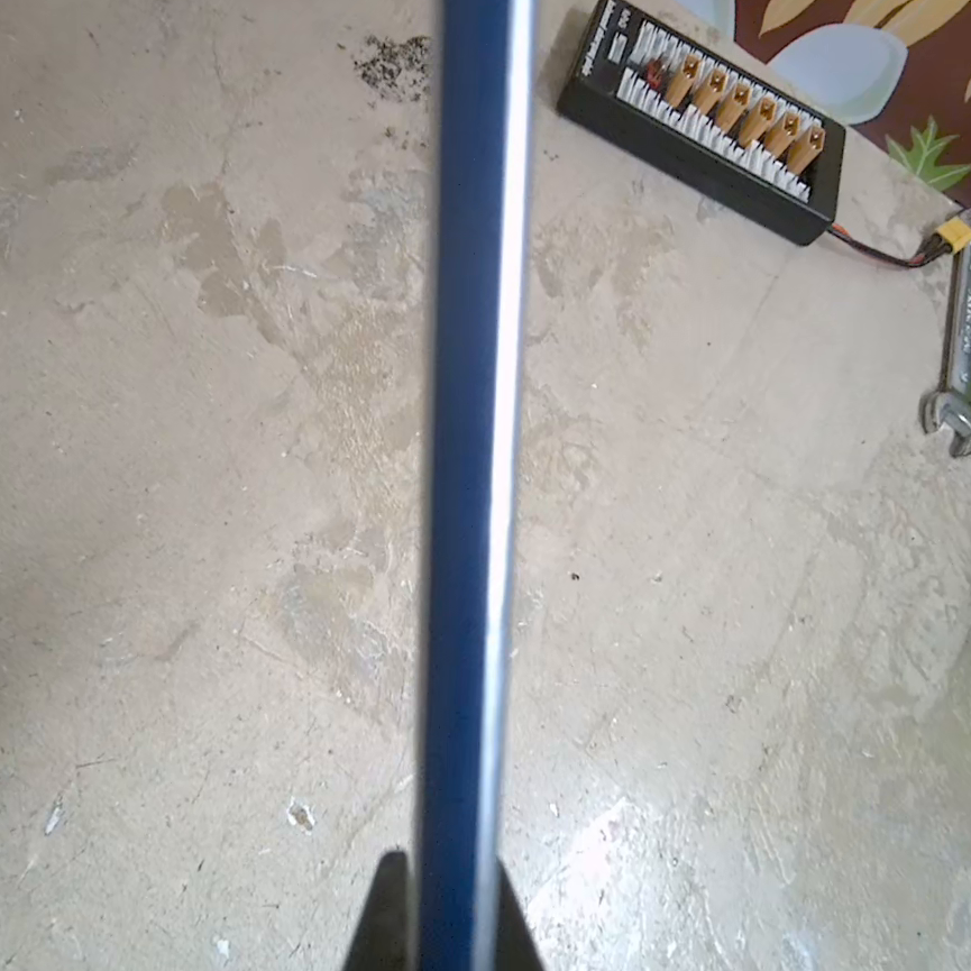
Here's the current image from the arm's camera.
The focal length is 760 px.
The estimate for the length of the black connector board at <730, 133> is 14 centimeters.
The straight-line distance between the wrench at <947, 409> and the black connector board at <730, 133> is 16 centimeters.
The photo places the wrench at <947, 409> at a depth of 36 centimeters.
